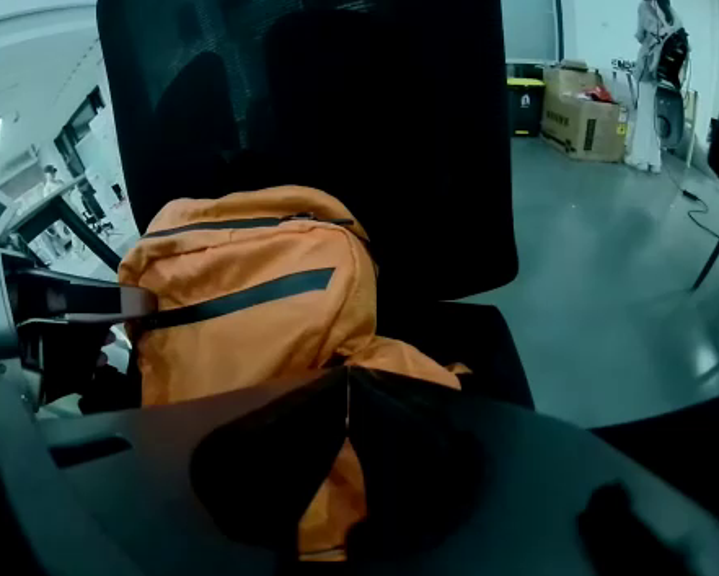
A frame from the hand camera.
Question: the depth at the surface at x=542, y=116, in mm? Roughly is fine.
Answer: 1697

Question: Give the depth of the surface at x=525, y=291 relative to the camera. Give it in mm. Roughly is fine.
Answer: 831

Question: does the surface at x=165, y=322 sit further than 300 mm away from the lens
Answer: No

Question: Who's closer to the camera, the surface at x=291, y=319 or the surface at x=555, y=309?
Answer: surface at x=291, y=319

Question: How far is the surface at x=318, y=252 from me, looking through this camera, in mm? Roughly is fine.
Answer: 171

